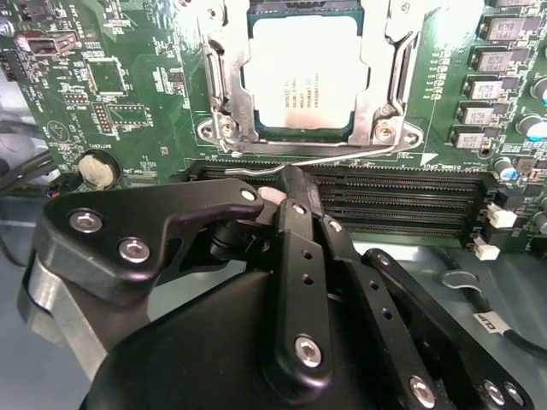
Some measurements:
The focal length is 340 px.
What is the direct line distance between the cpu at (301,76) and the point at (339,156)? 4.3 centimeters
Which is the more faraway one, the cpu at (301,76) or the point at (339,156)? The point at (339,156)
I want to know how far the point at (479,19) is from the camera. 12.0 centimeters
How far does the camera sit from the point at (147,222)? 7.8 centimeters
